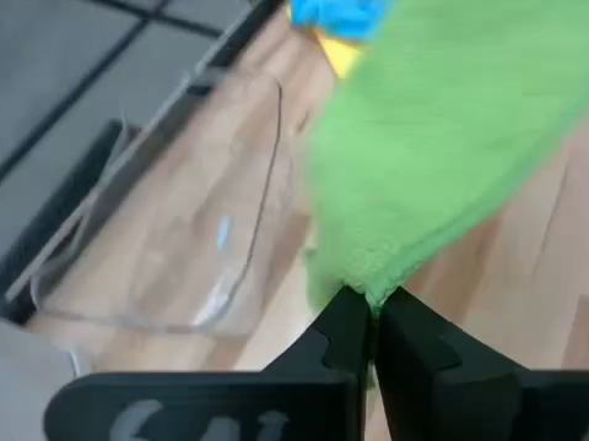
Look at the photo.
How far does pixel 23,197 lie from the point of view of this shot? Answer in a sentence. Relative to the camera, pixel 23,197 sits at a depth of 1668 millimeters.
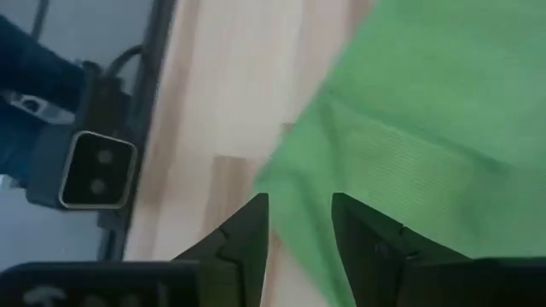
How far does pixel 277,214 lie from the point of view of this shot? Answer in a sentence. Relative to the camera, pixel 277,214 sits at a depth of 169 millimeters.
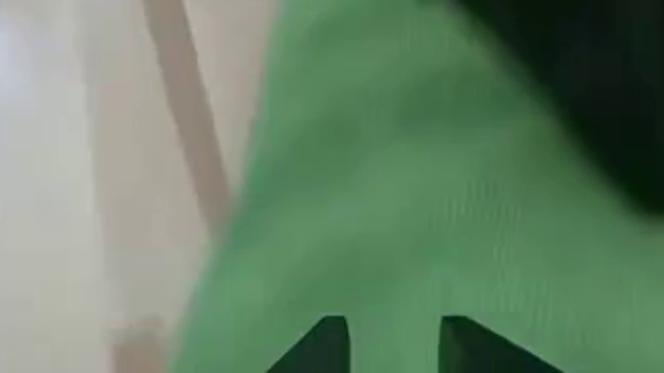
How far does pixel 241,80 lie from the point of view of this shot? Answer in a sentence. Relative to the camera, pixel 241,80 sits at a depth of 233 millimeters.
